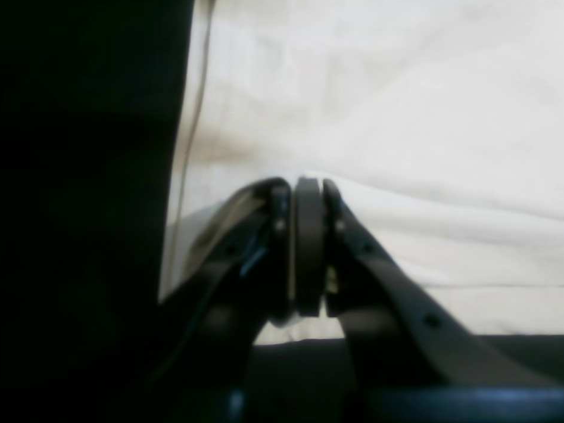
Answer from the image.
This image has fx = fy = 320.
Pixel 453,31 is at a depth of 20.0 cm.
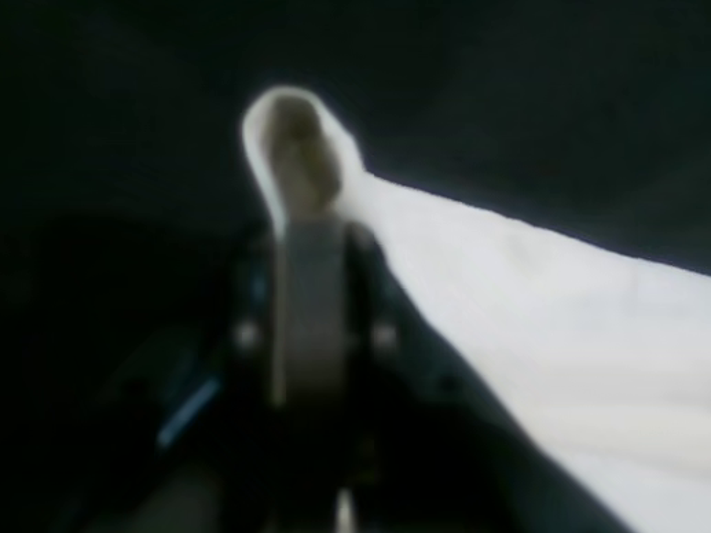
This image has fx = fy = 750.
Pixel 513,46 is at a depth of 20.4 cm.
